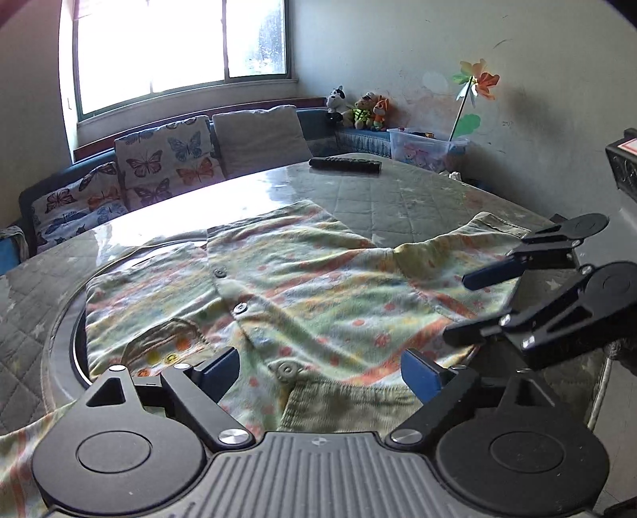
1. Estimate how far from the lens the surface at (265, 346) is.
About 0.210m.
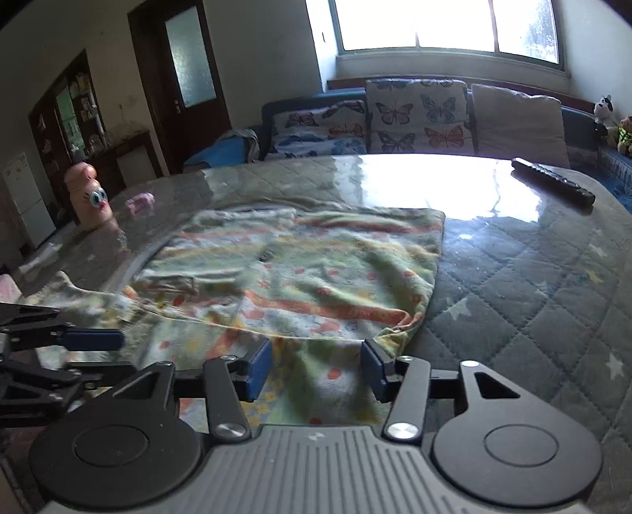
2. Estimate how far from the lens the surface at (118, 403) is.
About 0.057m.
